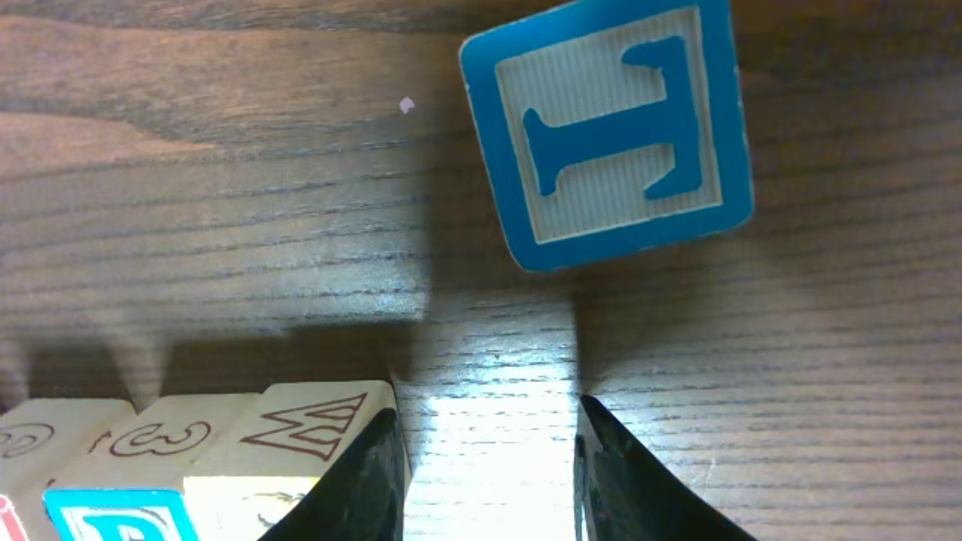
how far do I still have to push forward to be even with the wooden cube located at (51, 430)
0.011 m

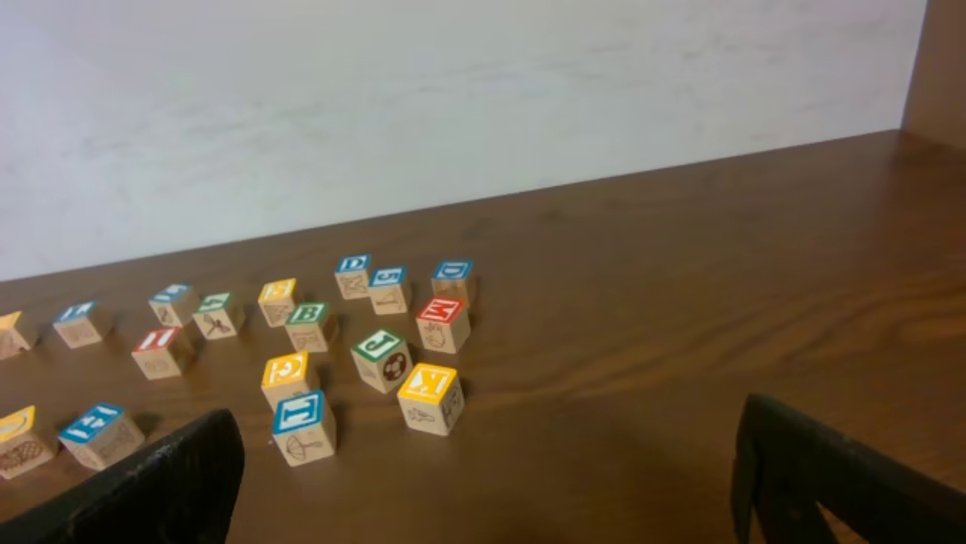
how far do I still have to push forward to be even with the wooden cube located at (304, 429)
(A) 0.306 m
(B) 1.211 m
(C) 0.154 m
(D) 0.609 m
C

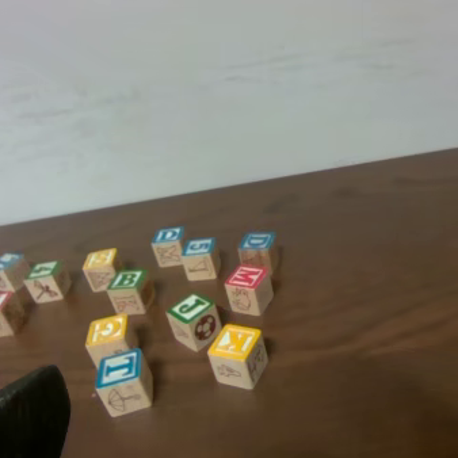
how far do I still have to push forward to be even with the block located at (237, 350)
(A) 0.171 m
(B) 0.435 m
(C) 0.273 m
A

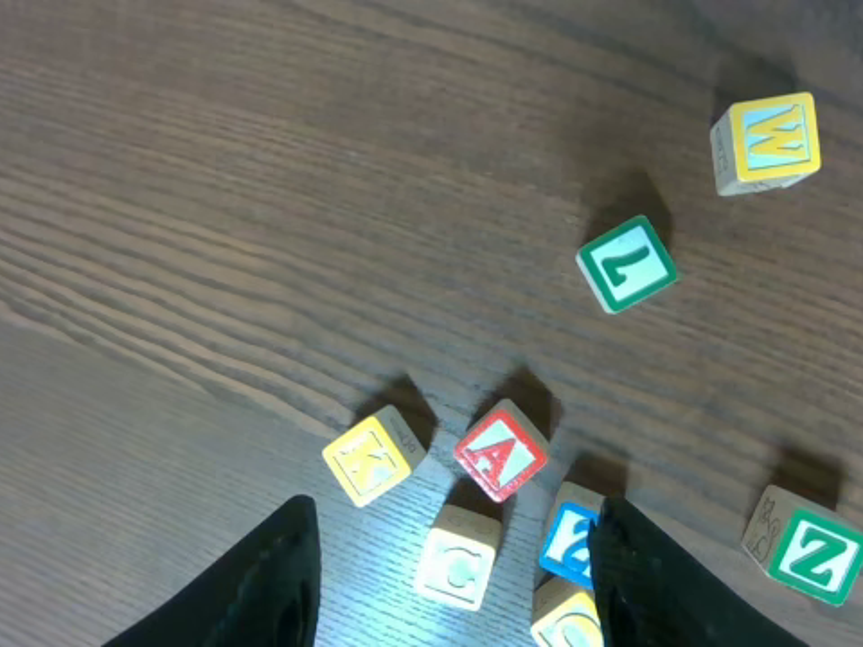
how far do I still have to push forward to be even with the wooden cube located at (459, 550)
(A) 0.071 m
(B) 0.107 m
B

